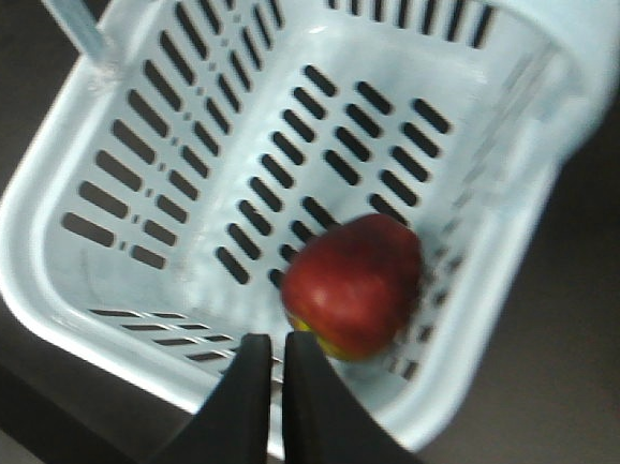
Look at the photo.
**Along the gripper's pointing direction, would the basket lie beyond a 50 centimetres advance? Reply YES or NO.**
NO

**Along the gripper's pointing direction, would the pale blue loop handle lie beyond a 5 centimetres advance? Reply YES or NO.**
YES

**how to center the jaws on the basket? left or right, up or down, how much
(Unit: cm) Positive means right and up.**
[-4.0, +1.4]

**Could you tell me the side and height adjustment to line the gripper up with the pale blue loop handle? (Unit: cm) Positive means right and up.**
[-7.5, +7.7]

